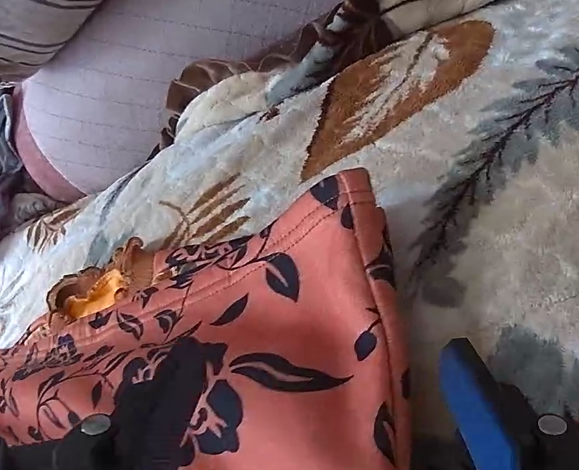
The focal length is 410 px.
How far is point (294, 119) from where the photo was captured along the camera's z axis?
30.0cm

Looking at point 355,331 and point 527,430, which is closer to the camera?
point 527,430

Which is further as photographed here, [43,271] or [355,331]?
[43,271]

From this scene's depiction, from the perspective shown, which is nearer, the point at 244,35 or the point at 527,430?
the point at 527,430

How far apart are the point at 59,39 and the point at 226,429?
42.7 centimetres

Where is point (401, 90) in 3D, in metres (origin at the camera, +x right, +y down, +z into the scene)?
(0.075, -0.099, 0.263)

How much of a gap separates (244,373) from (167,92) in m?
0.33

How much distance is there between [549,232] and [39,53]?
48.8cm

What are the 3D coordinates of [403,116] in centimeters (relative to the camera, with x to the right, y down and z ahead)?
(7.1, -7.6, 24.7)

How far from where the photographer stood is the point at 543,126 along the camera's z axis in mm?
179

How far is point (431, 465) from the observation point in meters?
0.14

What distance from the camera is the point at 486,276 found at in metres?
0.16

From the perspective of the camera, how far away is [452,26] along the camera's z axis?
0.26 metres

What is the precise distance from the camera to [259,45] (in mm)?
351

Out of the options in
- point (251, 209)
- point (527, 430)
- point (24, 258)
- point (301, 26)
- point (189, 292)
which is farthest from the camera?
point (24, 258)

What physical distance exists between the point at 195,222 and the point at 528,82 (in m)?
0.25

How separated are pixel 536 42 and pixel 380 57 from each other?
117mm

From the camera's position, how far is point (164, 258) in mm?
283

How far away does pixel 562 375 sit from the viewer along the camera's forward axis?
0.402 feet

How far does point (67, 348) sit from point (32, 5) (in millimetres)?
310

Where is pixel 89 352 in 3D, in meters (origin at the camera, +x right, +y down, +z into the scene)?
(-0.141, 0.082, 0.257)

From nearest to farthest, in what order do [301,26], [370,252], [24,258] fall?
[370,252] → [301,26] → [24,258]

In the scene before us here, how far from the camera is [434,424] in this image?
14.5cm
